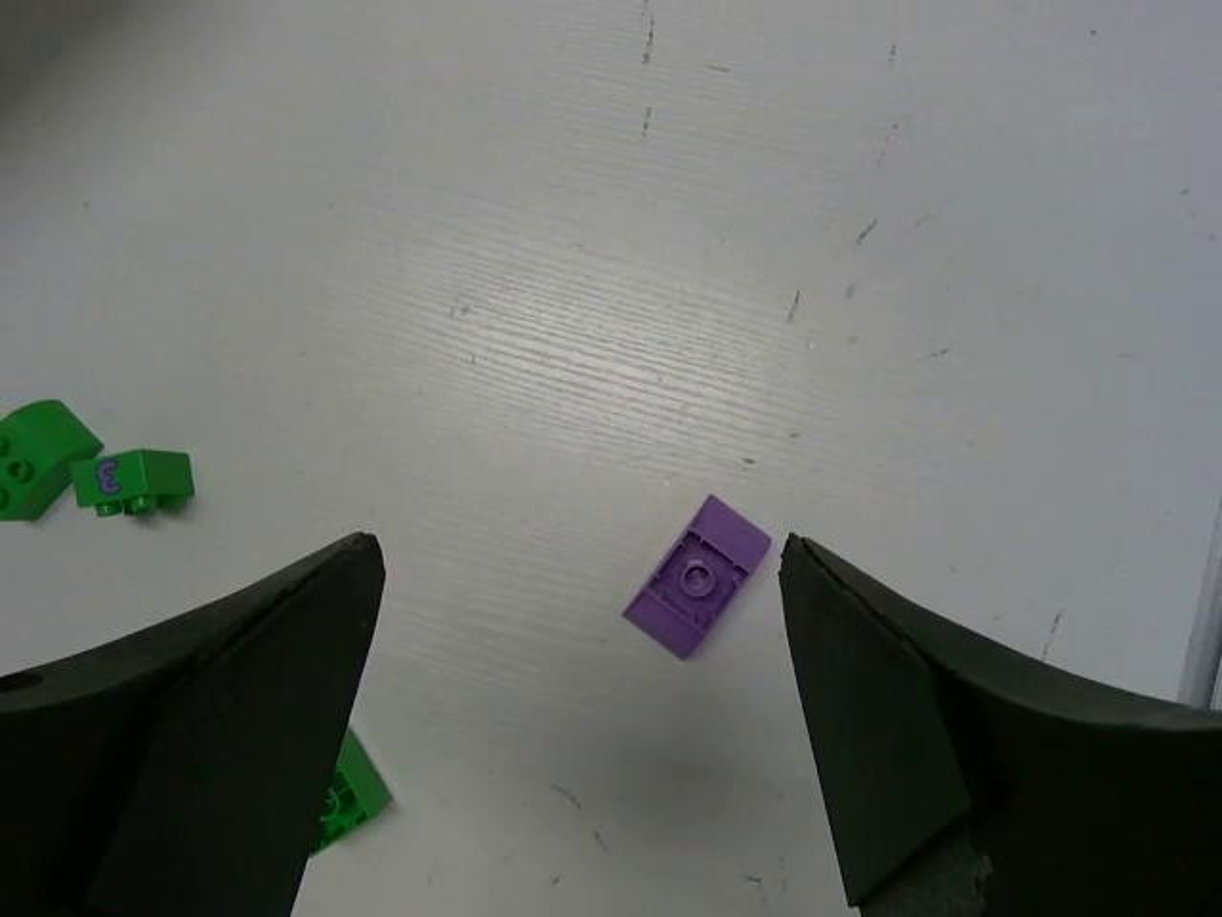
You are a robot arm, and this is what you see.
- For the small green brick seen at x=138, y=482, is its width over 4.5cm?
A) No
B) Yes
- A)
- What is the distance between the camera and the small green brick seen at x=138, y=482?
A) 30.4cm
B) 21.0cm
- A)
